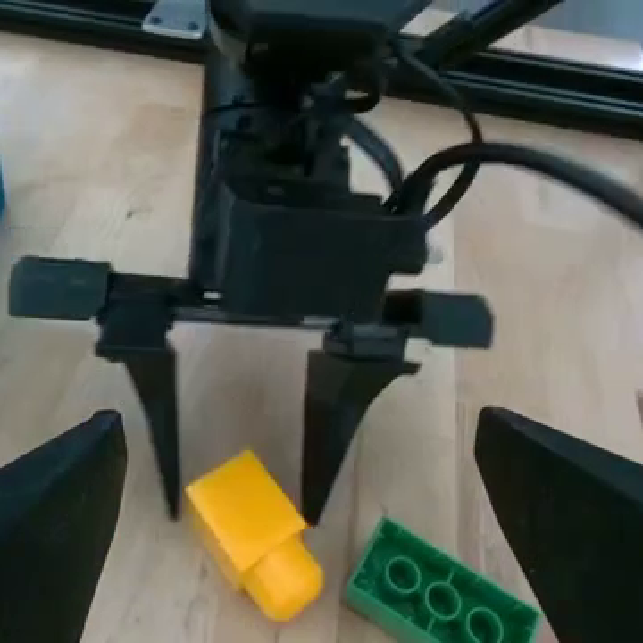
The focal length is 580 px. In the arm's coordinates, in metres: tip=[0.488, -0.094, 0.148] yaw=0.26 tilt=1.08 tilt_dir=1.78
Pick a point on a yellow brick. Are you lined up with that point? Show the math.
Yellow brick: at (249, 509)
Spot straight below the gripper: (233, 633)
Offset right in the image ≈ 0.002 m
Offset up in the image ≈ 0.036 m
Image right, in the arm's axes = (cos(yaw), sin(yaw)) = (cos(0.26), sin(0.26)) = (0.966, 0.257)
Image up, in the arm's axes = (-sin(yaw), cos(yaw)) = (-0.257, 0.966)
Move = offset right * image right + offset up * image up = 0.002 * (0.966, 0.257) + 0.036 * (-0.257, 0.966) = (-0.007, 0.035) m
Goal = tip + move = (0.488, -0.094) + (-0.007, 0.035) = (0.481, -0.059) m
Length of the move = sqrt((-0.007)^2 + 0.035^2) = 0.036 m
Lined up (within 0.02 m)? 0.036 >= 0.02, so no
